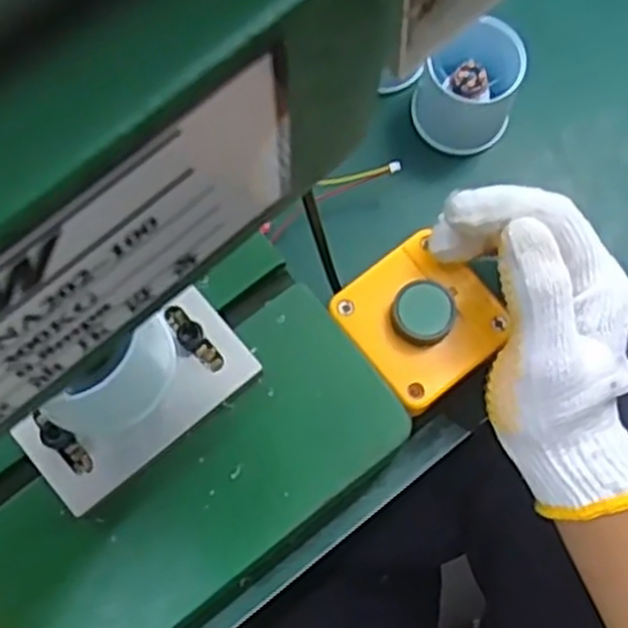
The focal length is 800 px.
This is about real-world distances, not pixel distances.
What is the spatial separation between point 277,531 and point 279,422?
0.047 meters

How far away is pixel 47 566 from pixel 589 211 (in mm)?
333

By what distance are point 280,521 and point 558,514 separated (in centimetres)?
14.0

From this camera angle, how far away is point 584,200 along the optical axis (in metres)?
0.454

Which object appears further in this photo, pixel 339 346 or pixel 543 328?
pixel 339 346

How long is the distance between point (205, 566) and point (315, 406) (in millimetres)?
82

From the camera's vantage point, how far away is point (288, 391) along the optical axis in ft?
1.163

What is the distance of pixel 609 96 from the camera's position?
1.570 feet

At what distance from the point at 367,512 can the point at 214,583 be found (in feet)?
0.330

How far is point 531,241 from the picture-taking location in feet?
1.058

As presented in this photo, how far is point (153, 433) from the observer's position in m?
0.344

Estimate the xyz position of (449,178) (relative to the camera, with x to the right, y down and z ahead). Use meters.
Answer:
(0.076, -0.076, 0.458)

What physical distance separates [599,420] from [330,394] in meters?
0.123

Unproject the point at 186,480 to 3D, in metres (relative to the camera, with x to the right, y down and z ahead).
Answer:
(-0.054, 0.071, 0.341)

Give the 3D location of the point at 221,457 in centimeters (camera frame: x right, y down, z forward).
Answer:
(-4.0, 6.2, 34.5)

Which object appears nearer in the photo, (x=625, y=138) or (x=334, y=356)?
(x=334, y=356)

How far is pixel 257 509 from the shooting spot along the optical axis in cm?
34.0

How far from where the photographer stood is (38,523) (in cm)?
33.6

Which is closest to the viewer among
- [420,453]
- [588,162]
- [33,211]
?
[33,211]

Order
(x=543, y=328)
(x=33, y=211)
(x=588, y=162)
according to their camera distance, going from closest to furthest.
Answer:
(x=33, y=211) → (x=543, y=328) → (x=588, y=162)

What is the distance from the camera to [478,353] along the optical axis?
1.207 ft

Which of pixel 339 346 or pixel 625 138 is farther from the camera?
pixel 625 138

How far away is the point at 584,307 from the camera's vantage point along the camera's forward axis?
335 millimetres
